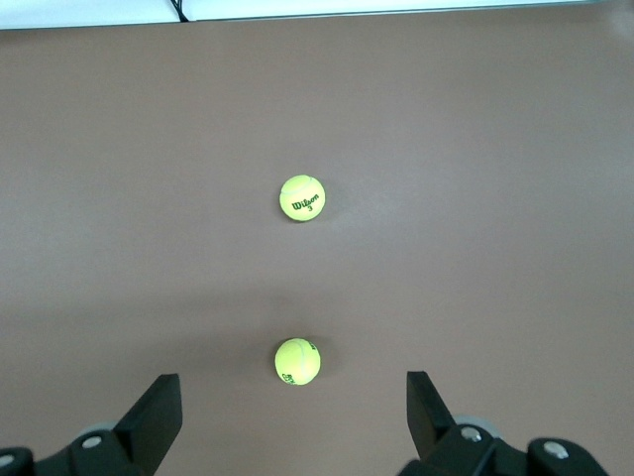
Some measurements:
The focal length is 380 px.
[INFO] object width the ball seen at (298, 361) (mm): 68
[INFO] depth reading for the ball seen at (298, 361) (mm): 554
